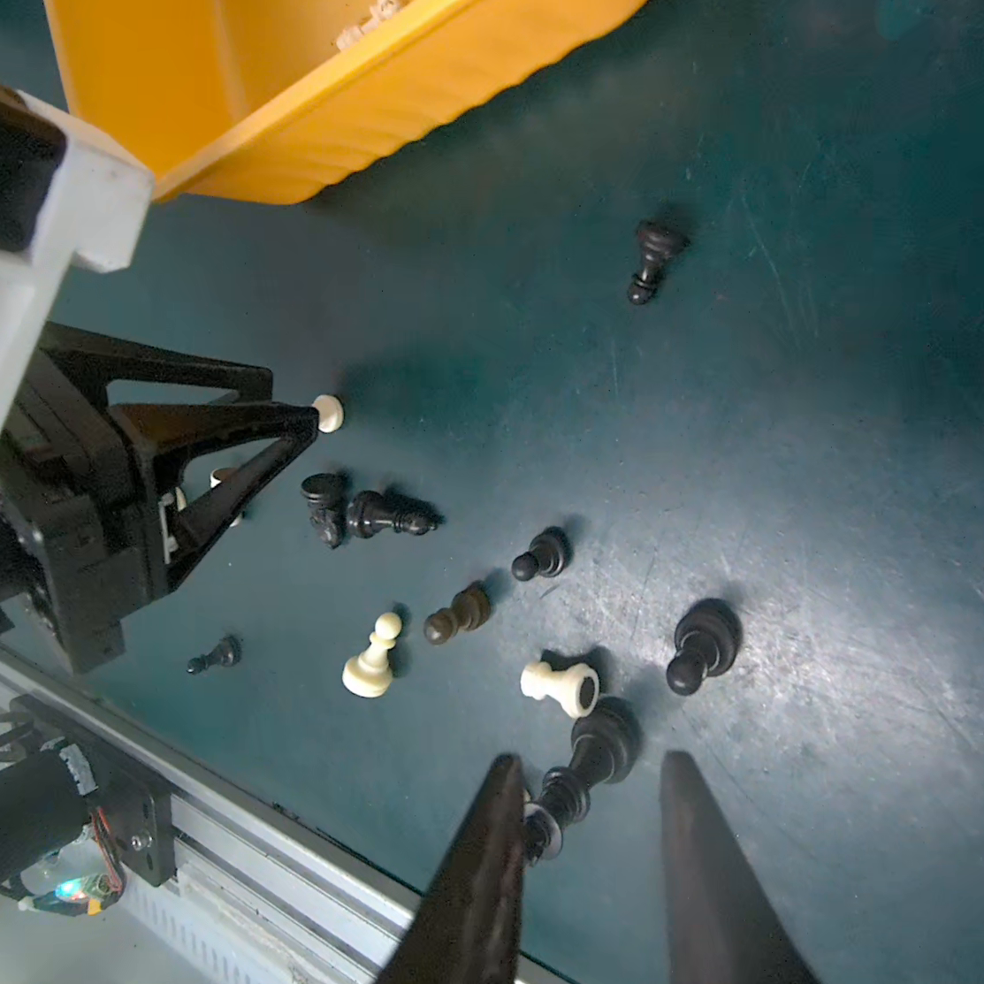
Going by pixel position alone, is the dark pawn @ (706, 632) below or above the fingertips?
The dark pawn @ (706, 632) appears above the fingertips in the image.
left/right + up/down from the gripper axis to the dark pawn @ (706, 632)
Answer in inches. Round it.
The alignment correction needed for the dark pawn @ (706, 632) in the gripper's own frame is 2 in right and 2 in down.
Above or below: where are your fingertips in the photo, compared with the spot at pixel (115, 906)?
The fingertips appear above the spot at pixel (115, 906) in the photo.
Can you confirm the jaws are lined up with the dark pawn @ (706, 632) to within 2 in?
no
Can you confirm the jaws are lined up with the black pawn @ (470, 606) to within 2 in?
no
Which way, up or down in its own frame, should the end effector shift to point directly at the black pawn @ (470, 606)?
In the gripper's own frame, the vertical direction toward the black pawn @ (470, 606) is down.
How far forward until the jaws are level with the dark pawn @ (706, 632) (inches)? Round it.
Along where the gripper points, the separation between its tips and the dark pawn @ (706, 632) is 3 in.
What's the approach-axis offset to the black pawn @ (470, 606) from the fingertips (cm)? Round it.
Depth-wise, along the approach, the black pawn @ (470, 606) lies in front of the fingers by 13 cm.
